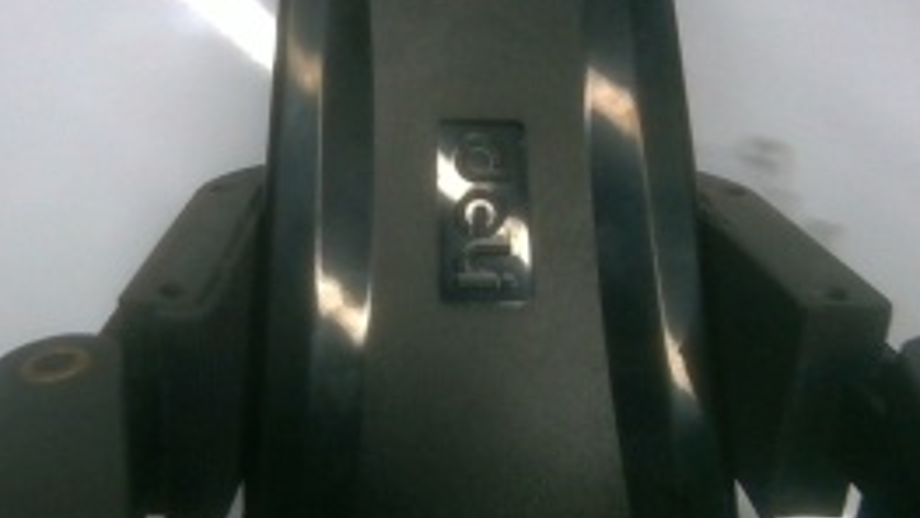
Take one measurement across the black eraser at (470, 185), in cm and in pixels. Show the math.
True span: about 4.3 cm
Opposite edges: (271, 185), (690, 185)
Span in pixels = 690 - 271 = 419 px
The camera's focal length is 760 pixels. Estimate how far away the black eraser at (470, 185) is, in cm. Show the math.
Depth = focal length * true span / span in pixels = 760 * 4.3 / 419 = 7.8 cm
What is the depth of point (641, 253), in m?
0.08
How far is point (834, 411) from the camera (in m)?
0.07
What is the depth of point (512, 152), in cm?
7.9
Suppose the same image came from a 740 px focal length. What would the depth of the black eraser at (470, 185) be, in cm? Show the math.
Depth = focal length * true span / span in pixels = 740 * 4.3 / 419 = 7.6 cm
